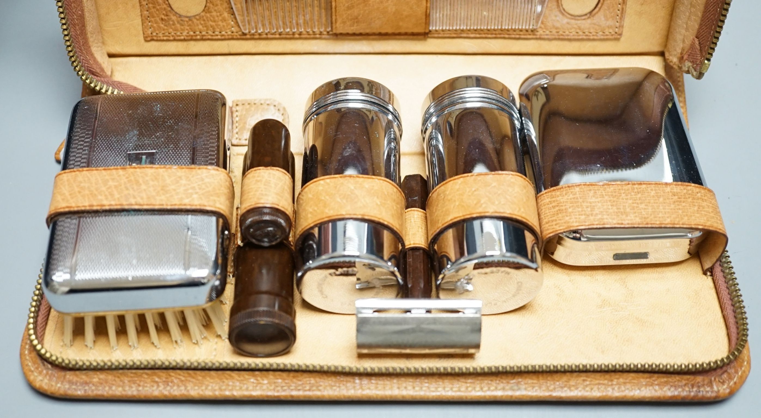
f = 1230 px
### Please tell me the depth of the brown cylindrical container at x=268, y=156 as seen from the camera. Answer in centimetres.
Approx. 43.6cm.

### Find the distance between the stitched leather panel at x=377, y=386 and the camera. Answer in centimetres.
Approx. 42.7cm.

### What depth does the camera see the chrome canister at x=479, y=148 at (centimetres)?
Approx. 43.9cm.

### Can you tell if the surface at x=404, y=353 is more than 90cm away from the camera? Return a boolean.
False

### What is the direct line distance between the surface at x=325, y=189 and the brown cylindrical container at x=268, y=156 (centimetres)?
Approx. 2.6cm.

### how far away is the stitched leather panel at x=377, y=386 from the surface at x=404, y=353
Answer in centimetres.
Approx. 1.6cm.

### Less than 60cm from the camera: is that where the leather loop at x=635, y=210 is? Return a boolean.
True

